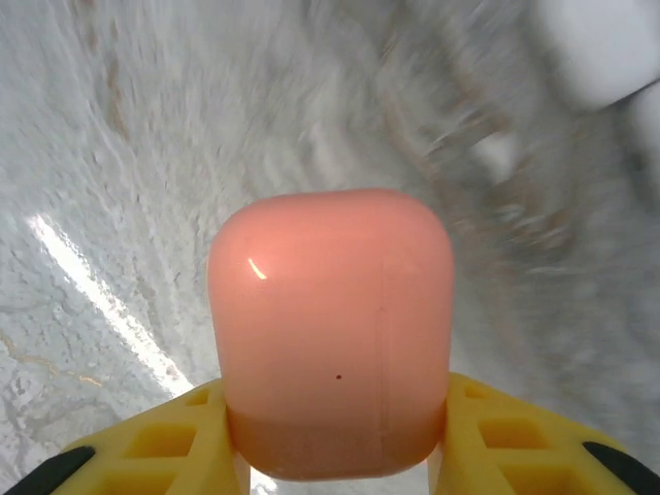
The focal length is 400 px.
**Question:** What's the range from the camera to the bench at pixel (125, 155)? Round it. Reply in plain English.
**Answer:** The z-distance from the camera to the bench at pixel (125, 155) is 17 centimetres.

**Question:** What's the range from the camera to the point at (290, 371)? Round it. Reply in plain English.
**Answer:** The z-distance from the camera to the point at (290, 371) is 7 centimetres.

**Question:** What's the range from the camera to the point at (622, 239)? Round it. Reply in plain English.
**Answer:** The z-distance from the camera to the point at (622, 239) is 19 centimetres.

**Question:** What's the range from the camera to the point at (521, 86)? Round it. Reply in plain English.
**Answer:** The z-distance from the camera to the point at (521, 86) is 18 centimetres.

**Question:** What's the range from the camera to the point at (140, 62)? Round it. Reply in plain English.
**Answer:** The z-distance from the camera to the point at (140, 62) is 17 centimetres.

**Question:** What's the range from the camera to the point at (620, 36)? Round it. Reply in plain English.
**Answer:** The z-distance from the camera to the point at (620, 36) is 17 centimetres.

